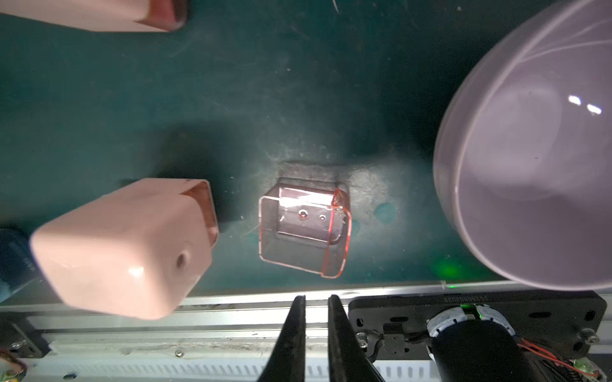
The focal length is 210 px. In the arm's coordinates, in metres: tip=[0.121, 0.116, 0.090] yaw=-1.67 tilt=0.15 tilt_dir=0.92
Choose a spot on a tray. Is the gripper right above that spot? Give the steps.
Tray: at (304, 228)
Going straight down, the gripper lands at: (323, 215)
Offset right in the picture ≈ -0.015 m
Offset up in the picture ≈ -0.014 m
Picture right, in the arm's axes = (cos(yaw), sin(yaw)) = (cos(-1.67), sin(-1.67)) = (-0.099, -0.995)
Picture up, in the arm's axes = (-sin(yaw), cos(yaw)) = (0.995, -0.099)
Move = offset right × picture right + offset up × picture up = -0.015 × (-0.099, -0.995) + (-0.014) × (0.995, -0.099) = (-0.012, 0.016) m
Target = tip + move = (0.121, 0.116) + (-0.012, 0.016) = (0.109, 0.132) m
Distance to move = √((-0.012)² + 0.016²) = 0.02000 m
Lined up (within 0.02 m)? 0.02000 ≥ 0.02, so no
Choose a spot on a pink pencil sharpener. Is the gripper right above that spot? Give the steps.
Pink pencil sharpener: at (126, 244)
Going straight down, the gripper lands at: (323, 215)
Offset right in the picture ≈ -0.092 m
Offset up in the picture ≈ 0.018 m, after correcting for the viewing angle (in raw pixels, the point is below the landing spot)
Picture right, in the arm's axes = (cos(yaw), sin(yaw)) = (cos(-1.67), sin(-1.67)) = (-0.099, -0.995)
Picture up, in the arm's axes = (-sin(yaw), cos(yaw)) = (0.995, -0.099)
Move = offset right × picture right + offset up × picture up = -0.092 × (-0.099, -0.995) + 0.018 × (0.995, -0.099) = (0.027, 0.090) m
Target = tip + move = (0.121, 0.116) + (0.027, 0.090) = (0.148, 0.206) m
Distance to move = √(0.027² + 0.090²) = 0.094 m
Lined up (within 0.02 m)? 0.094 ≥ 0.02, so no
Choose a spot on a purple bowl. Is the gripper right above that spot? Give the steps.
Purple bowl: at (530, 158)
Going straight down, the gripper lands at: (323, 215)
Offset right in the picture ≈ 0.128 m
Offset up in the picture ≈ 0.050 m
Picture right, in the arm's axes = (cos(yaw), sin(yaw)) = (cos(-1.67), sin(-1.67)) = (-0.099, -0.995)
Picture up, in the arm's axes = (-sin(yaw), cos(yaw)) = (0.995, -0.099)
Move = offset right × picture right + offset up × picture up = 0.128 × (-0.099, -0.995) + 0.050 × (0.995, -0.099) = (0.037, -0.132) m
Target = tip + move = (0.121, 0.116) + (0.037, -0.132) = (0.158, -0.016) m
Distance to move = √(0.037² + (-0.132)²) = 0.137 m
Lined up (within 0.02 m)? 0.137 ≥ 0.02, so no
